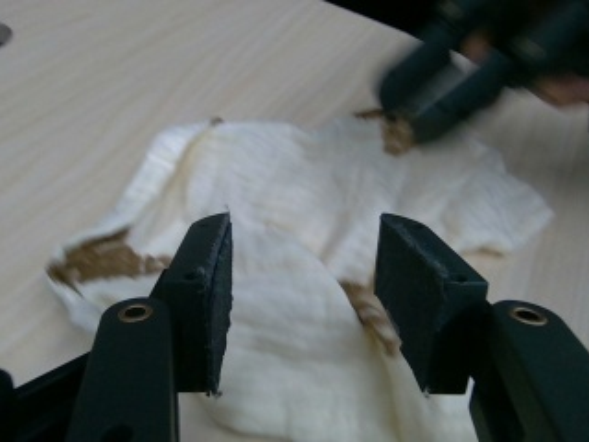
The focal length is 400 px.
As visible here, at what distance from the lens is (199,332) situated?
0.241 ft

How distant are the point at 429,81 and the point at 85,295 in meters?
0.173

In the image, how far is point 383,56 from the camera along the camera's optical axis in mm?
344

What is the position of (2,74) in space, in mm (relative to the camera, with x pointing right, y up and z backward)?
(-205, 103, -267)

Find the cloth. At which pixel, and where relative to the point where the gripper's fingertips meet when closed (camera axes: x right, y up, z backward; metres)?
(323,205), offset (0.013, 0.017, -0.120)

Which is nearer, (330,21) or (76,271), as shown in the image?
(76,271)

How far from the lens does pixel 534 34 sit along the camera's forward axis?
0.155 metres

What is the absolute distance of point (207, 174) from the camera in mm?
236

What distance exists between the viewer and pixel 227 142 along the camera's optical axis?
25.1cm

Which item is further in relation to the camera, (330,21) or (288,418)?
(330,21)

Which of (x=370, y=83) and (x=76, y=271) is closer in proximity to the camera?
(x=76, y=271)

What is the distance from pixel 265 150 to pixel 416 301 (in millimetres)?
188

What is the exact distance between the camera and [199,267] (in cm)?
7.6

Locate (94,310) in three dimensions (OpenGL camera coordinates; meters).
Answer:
(-0.085, -0.038, -0.164)

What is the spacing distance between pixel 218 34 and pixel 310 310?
0.257 m

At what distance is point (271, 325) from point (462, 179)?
0.160 m

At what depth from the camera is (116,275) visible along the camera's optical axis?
6.81 inches

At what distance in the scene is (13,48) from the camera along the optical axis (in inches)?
11.30
